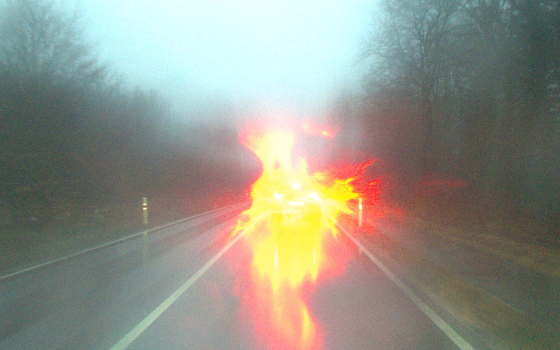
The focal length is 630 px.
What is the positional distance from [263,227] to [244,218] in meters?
0.70

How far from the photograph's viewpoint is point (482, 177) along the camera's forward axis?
32051 millimetres

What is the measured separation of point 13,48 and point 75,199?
301 inches

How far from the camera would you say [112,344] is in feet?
19.4

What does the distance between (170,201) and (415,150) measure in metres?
23.3

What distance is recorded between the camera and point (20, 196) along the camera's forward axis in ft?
118

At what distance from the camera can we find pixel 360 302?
26.7ft

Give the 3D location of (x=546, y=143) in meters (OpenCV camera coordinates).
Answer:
(10.47, -1.17, 24.40)

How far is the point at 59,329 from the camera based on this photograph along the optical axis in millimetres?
6289

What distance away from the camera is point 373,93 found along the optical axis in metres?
42.8

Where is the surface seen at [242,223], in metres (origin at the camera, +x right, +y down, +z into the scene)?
(-1.26, 1.55, 21.24)

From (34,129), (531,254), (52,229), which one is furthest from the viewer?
(34,129)

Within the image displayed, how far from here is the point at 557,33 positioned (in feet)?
68.0

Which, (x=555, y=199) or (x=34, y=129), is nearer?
(x=555, y=199)

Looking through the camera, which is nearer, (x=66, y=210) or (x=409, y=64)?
(x=409, y=64)

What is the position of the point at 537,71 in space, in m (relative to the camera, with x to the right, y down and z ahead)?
(10.22, -3.93, 24.72)

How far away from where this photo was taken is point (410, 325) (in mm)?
6871

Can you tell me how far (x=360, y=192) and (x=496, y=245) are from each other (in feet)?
20.6

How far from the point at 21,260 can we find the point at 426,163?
111 feet

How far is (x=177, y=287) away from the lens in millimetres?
8792

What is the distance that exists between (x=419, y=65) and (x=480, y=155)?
31.4 feet

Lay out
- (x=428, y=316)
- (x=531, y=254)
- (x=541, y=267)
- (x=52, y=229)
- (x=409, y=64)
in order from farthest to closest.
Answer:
(x=52, y=229), (x=409, y=64), (x=531, y=254), (x=541, y=267), (x=428, y=316)

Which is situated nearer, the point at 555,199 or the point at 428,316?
the point at 428,316
